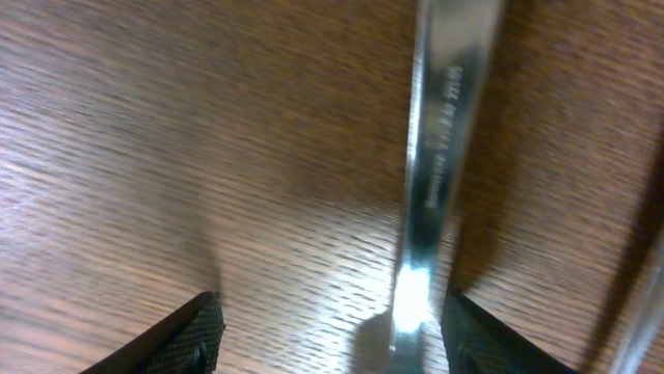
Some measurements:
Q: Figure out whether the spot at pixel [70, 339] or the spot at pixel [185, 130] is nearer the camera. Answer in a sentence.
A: That's the spot at pixel [185, 130].
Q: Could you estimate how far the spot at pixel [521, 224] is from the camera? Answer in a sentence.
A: Its depth is about 8.6 cm.
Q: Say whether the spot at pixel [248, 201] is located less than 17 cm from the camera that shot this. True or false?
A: true
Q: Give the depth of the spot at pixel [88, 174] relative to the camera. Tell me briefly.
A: Depth: 8.8 cm.
